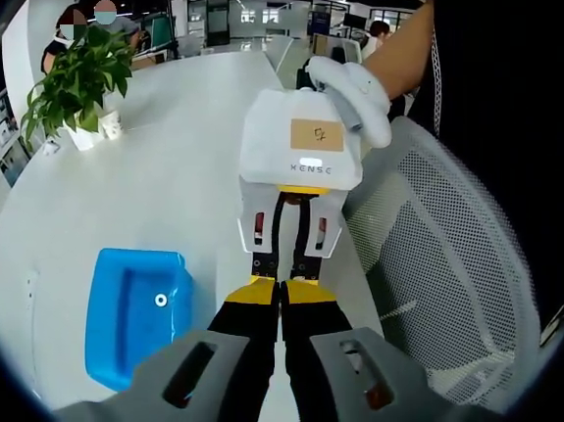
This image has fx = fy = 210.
To end up at the tan sticker, should the blue container at column 140, row 295 be nudged left or right?
right
For the tan sticker to reach the blue container at column 140, row 295, which vertical direction in the image does it need to move?
down
Would carrying the blue container at column 140, row 295 to the tan sticker move it farther from the camera or closer to the camera?
closer
